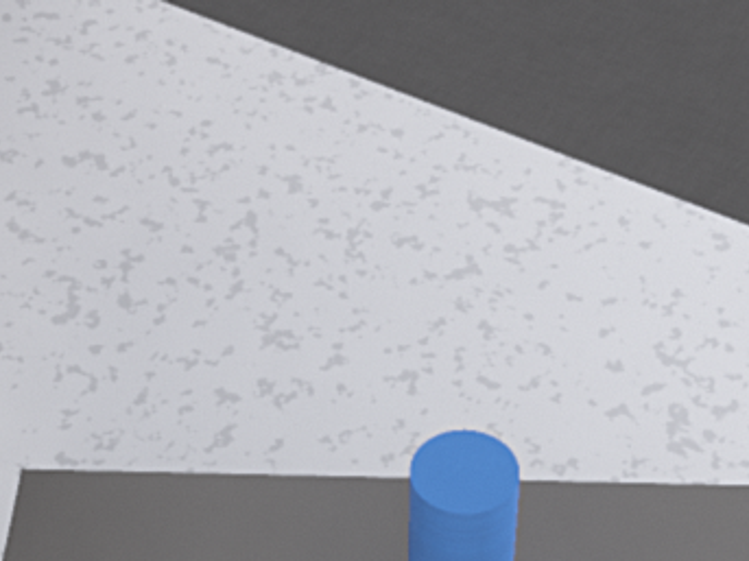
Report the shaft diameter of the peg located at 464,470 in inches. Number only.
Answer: 0.8
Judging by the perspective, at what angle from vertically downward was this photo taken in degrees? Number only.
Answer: 46
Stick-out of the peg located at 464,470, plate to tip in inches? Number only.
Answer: 1.9
